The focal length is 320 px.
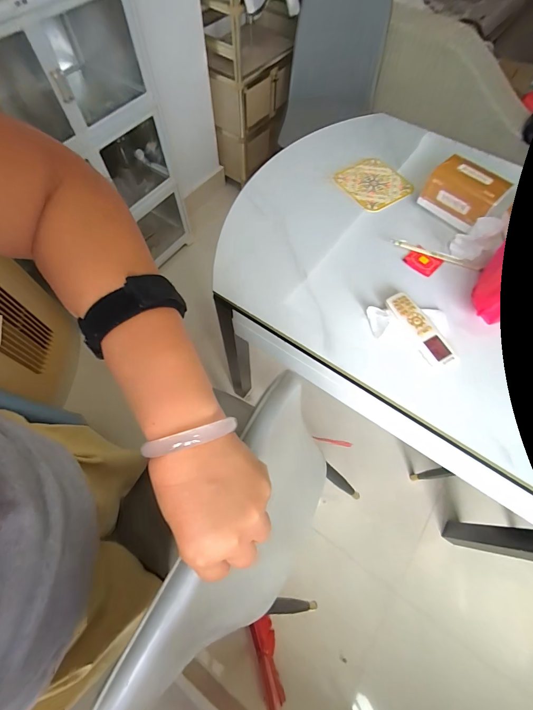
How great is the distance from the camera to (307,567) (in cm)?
110.3

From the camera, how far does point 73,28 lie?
1046 millimetres

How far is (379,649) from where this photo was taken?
1032 mm

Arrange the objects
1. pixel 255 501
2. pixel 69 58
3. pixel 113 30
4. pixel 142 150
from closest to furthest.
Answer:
pixel 255 501, pixel 113 30, pixel 69 58, pixel 142 150

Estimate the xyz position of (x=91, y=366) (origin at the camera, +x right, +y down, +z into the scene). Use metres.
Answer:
(-0.683, 0.044, 1.236)

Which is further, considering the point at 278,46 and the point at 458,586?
the point at 278,46

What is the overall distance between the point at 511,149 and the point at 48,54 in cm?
171.9

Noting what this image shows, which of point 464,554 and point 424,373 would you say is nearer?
point 424,373

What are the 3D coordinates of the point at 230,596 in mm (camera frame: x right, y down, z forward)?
(-47, 319, 418)

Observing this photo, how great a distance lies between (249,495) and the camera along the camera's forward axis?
209 mm

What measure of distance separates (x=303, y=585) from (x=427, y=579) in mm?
418

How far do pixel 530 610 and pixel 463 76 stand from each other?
2019mm

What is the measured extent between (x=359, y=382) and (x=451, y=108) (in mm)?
1513

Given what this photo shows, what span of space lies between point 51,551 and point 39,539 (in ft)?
0.064

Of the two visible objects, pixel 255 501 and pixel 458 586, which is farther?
pixel 458 586

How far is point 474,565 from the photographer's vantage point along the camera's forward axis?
1.065 meters

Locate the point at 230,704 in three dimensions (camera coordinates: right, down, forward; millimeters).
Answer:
(-105, 1035, 939)

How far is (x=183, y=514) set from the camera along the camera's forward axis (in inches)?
7.88

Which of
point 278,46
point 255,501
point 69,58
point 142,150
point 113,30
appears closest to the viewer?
point 255,501

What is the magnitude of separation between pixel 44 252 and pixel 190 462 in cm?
16.2

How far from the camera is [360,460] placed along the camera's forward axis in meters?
1.318

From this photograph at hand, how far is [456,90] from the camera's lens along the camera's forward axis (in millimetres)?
1351

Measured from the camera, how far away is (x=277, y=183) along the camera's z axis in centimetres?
76.4
